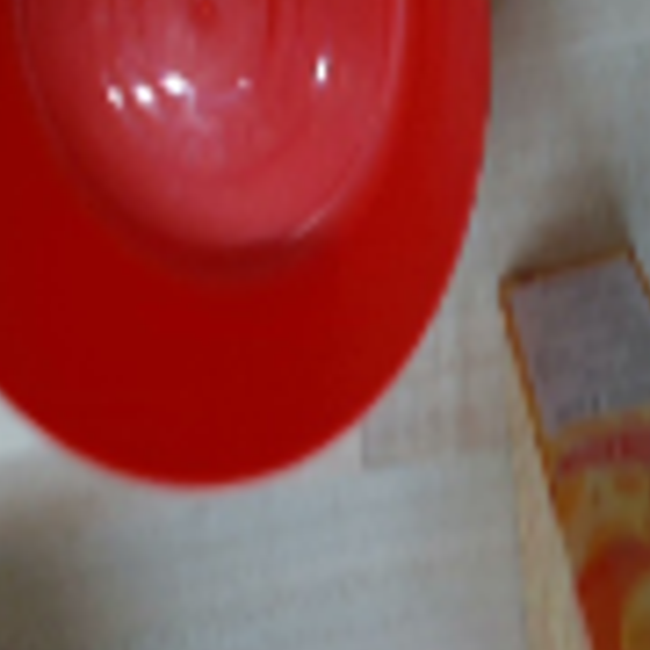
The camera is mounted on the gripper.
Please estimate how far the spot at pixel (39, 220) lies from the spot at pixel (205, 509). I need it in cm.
6.8
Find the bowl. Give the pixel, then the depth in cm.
(213, 119), 19.9 cm
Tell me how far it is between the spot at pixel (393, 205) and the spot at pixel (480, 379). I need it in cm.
4.7
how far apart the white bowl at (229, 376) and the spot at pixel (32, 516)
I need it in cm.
not in view
